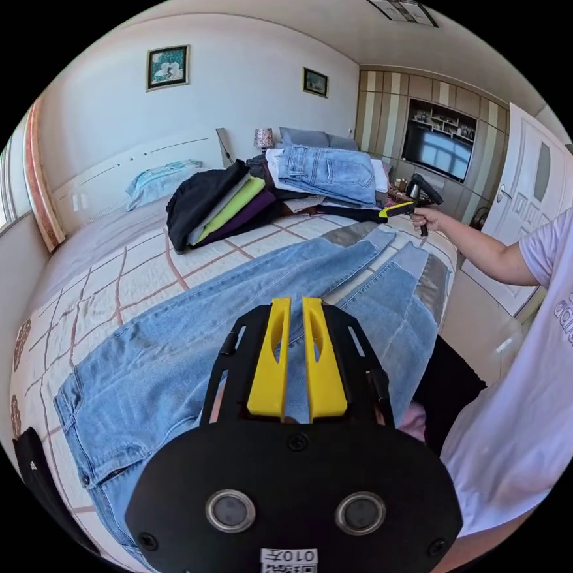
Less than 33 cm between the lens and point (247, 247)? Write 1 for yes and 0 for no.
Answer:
0
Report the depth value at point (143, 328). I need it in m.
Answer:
0.312 m
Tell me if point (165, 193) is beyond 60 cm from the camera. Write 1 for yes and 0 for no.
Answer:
1
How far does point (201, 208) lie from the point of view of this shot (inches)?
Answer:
19.9 in
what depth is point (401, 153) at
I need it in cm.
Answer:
273.3 cm
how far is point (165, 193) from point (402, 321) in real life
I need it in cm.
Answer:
184.3 cm
